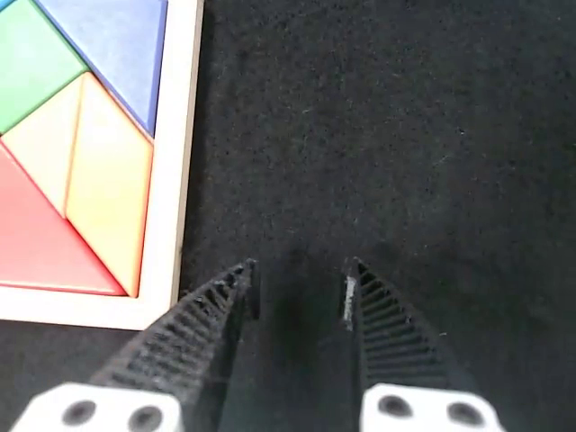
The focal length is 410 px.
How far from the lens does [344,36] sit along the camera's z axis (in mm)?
157

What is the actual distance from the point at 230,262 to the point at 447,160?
8.8 centimetres

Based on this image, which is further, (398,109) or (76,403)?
(398,109)

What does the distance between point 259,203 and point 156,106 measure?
52 mm

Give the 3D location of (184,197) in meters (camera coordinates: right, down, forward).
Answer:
(-0.036, -0.005, 0.151)

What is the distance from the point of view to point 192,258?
150 mm

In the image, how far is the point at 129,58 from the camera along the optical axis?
0.151 metres

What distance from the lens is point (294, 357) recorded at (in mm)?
148

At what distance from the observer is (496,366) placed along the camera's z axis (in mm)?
146

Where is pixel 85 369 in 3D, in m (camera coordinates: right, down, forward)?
(-0.071, 0.058, 0.148)

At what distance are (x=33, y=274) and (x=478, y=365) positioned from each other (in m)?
0.161

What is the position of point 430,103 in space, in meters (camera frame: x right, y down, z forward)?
(0.055, -0.040, 0.153)

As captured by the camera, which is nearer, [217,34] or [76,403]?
[76,403]

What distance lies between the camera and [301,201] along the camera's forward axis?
152 mm

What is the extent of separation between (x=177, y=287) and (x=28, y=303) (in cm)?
5.2

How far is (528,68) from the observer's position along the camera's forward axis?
0.155 m

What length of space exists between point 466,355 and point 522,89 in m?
0.101

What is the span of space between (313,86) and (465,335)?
0.349ft

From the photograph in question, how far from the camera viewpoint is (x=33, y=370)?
14.8 cm

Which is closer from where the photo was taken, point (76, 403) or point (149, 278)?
point (76, 403)

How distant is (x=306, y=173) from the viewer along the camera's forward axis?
6.01 inches
